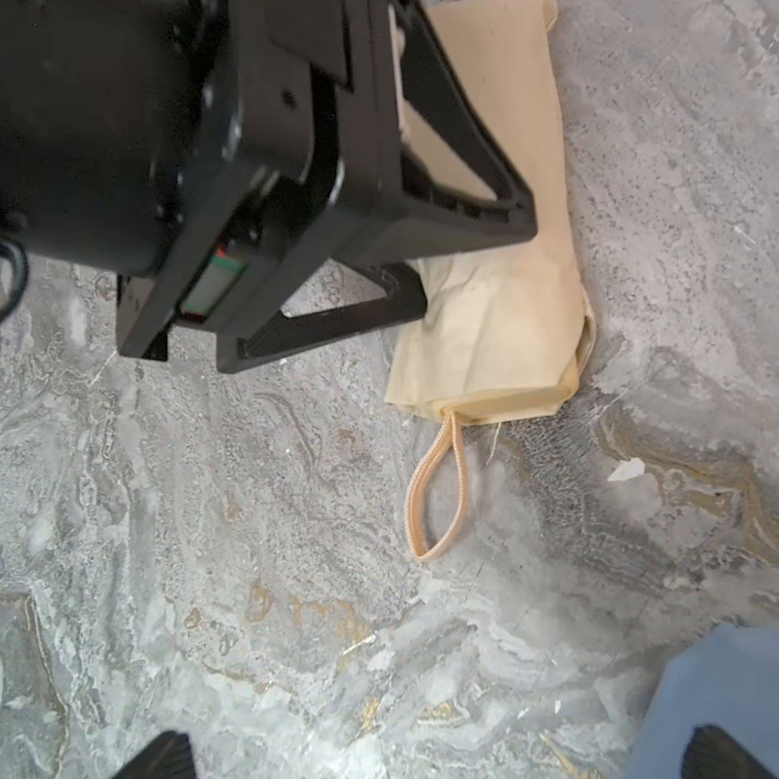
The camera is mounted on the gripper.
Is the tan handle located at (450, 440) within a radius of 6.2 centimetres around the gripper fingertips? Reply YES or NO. NO
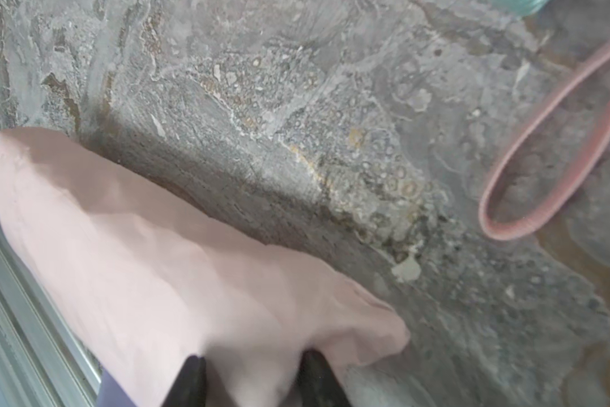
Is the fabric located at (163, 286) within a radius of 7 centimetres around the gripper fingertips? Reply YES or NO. YES
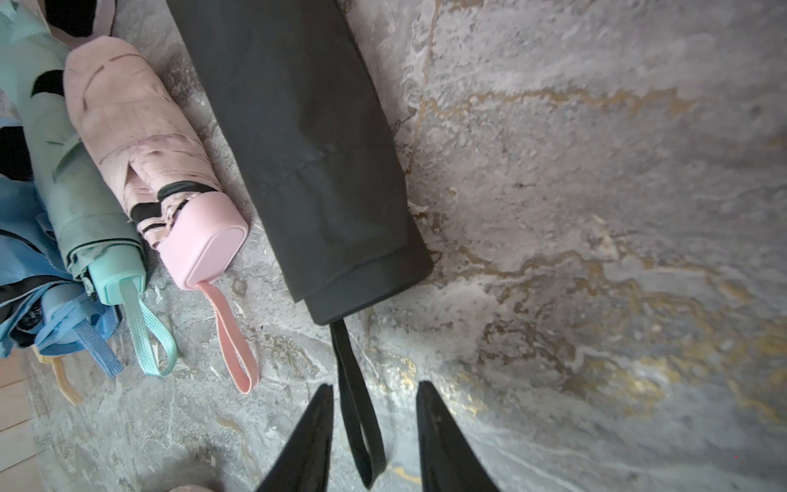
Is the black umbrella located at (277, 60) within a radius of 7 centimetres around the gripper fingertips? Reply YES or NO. NO
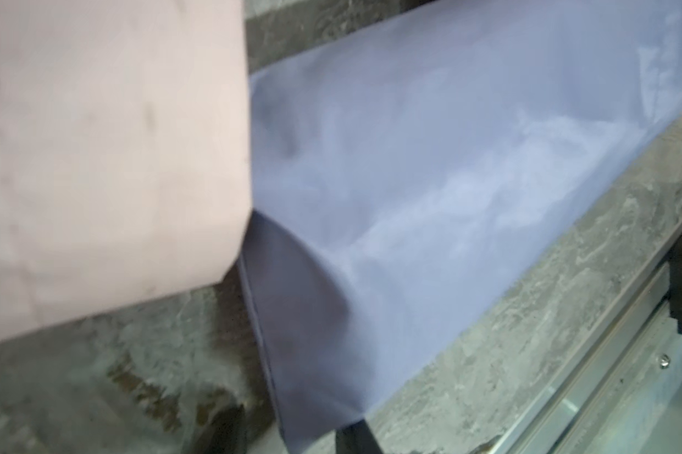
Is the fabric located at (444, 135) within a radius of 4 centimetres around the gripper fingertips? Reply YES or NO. NO
